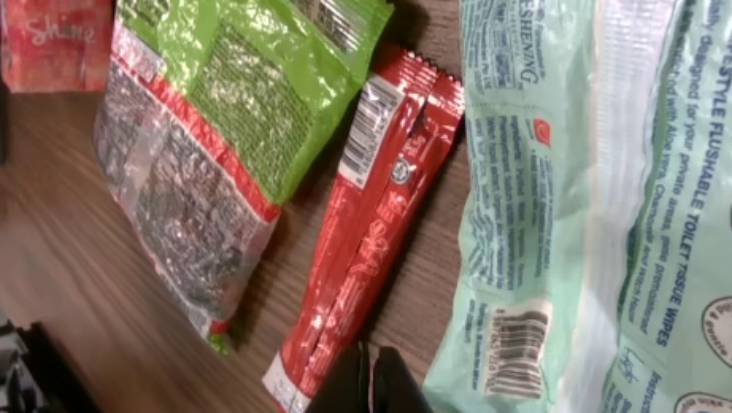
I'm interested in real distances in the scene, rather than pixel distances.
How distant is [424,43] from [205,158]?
103 millimetres

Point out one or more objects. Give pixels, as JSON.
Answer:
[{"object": "wipes pack", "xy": [627, 183]}]

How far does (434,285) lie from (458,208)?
0.087ft

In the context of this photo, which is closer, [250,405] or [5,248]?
[250,405]

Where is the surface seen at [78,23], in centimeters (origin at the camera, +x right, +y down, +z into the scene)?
(-14.9, -9.5, 26.2)

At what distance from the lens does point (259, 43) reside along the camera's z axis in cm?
17.9

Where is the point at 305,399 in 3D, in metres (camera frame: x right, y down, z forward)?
(-0.022, 0.070, 0.191)

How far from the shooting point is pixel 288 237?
20.5 centimetres

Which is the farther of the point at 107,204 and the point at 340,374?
the point at 107,204

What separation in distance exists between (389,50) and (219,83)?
7.7 cm

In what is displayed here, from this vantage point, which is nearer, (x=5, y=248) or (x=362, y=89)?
(x=362, y=89)

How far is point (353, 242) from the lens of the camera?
0.538 ft

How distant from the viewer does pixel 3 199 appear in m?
0.530

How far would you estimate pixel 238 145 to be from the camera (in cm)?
19.4

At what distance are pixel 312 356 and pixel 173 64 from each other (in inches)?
4.95

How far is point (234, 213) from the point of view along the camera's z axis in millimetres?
197

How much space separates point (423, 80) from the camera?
0.464 ft

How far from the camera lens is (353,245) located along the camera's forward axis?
16.4 centimetres
